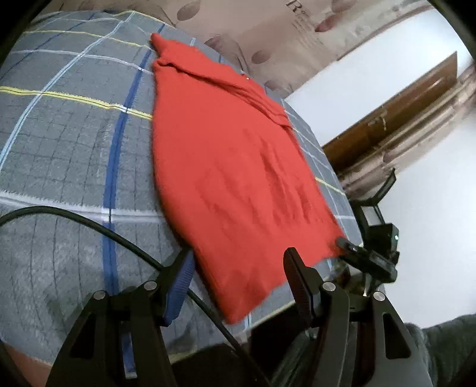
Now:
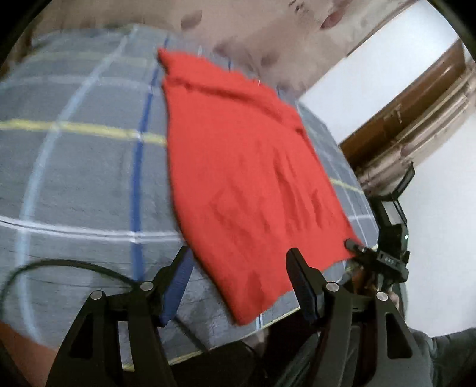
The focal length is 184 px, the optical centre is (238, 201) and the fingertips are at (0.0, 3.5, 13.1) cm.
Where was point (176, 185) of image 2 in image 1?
[159, 163]
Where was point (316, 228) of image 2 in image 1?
[304, 223]
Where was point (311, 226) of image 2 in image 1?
[299, 219]
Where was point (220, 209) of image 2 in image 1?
[206, 193]
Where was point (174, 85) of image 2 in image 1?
[165, 69]
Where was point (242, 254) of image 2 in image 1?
[228, 242]
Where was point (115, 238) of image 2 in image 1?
[85, 214]
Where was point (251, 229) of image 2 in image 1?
[238, 216]
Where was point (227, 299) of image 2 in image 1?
[213, 292]
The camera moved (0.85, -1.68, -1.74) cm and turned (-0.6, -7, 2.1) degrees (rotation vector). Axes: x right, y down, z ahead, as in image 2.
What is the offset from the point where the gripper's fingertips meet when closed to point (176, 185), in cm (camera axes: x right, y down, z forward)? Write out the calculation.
In image 1: (159, 163)
Lens distortion: too large to triangulate
Depth: about 16.4 cm
Right of the camera: about -5.8 cm
Down from the camera: about -1.5 cm
Offset = (right, down, depth) - fingertips = (-5.8, -1.5, 16.4) - (0.0, 3.5, 13.1) = (-5.8, -5.0, 3.3) cm
Would the fingertips close on that exact spot? no
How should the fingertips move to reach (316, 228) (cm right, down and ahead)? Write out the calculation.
In image 1: (304, 223)
Lens distortion: too large to triangulate
Depth: about 26.4 cm
Right of the camera: about 12.1 cm
Down from the camera: about 4.2 cm
Offset = (right, down, depth) - fingertips = (12.1, 4.2, 26.4) - (0.0, 3.5, 13.1) = (12.1, 0.7, 13.3) cm
Would the fingertips close on that exact spot? no
